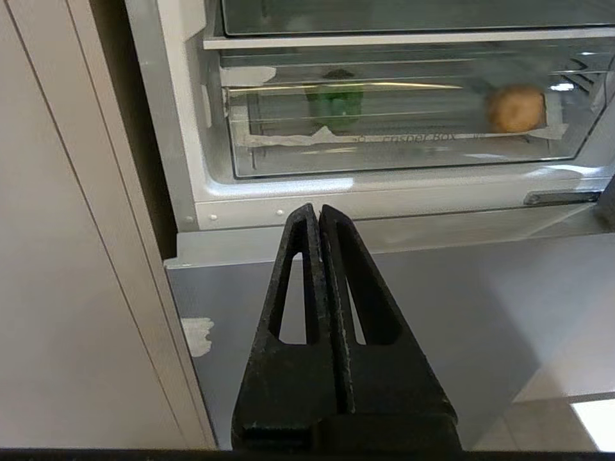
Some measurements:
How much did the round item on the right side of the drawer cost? Can't tell from the photo.
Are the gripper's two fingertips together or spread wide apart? Together.
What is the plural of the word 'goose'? Geese.
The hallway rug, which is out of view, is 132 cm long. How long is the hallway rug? The hallway rug is 132 cm long.
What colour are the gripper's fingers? The gripper's fingers are black.
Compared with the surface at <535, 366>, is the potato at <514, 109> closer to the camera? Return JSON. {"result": true}
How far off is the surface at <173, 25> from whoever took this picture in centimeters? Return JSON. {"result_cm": 33.2}
